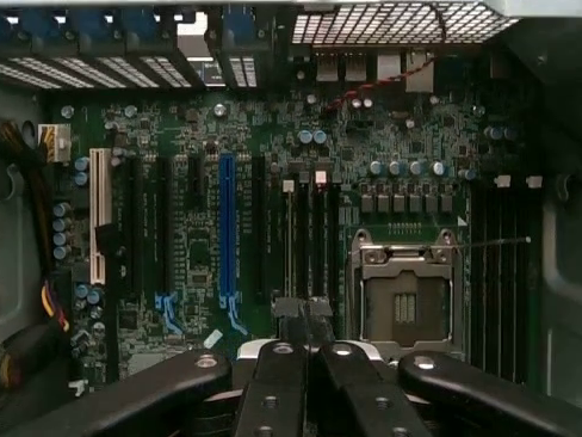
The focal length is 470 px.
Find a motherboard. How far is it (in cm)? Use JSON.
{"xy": [242, 201], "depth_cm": 31.0}
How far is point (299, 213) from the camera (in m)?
0.307
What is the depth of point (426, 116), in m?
0.310
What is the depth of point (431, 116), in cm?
31.0
